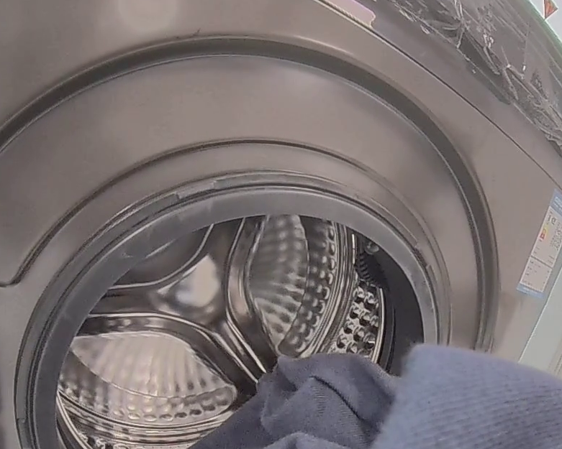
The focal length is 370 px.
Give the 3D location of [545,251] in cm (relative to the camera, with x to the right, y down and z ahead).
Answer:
(26.8, 1.2, 32.8)

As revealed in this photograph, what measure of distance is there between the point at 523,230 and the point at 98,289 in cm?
33.5

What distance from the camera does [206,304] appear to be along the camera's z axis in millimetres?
506

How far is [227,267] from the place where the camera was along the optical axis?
501 mm

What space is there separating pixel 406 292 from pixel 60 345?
23.6cm

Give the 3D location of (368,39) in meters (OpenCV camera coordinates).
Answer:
(0.044, -0.106, 0.209)

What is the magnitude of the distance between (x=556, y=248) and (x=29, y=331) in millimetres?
455

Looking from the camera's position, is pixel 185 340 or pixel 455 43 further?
pixel 185 340

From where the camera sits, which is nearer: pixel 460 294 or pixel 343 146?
pixel 343 146

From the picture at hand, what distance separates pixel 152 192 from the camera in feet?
0.622

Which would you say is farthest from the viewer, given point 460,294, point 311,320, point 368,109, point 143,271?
point 311,320

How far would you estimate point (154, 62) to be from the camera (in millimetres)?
178

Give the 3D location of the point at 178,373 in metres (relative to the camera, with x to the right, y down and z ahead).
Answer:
(-0.154, 0.205, 0.512)

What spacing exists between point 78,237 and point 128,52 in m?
0.086

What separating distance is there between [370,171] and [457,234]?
9.7 cm

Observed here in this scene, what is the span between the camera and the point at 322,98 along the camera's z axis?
8.51 inches

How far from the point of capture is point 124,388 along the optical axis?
0.480m

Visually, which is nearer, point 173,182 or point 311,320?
point 173,182

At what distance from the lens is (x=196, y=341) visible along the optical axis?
1.691 ft

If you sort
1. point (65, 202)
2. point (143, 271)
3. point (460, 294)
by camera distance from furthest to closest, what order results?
1. point (143, 271)
2. point (460, 294)
3. point (65, 202)

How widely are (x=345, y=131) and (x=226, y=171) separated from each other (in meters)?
0.075

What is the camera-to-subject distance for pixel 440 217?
26.9 cm

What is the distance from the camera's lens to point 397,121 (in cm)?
23.6
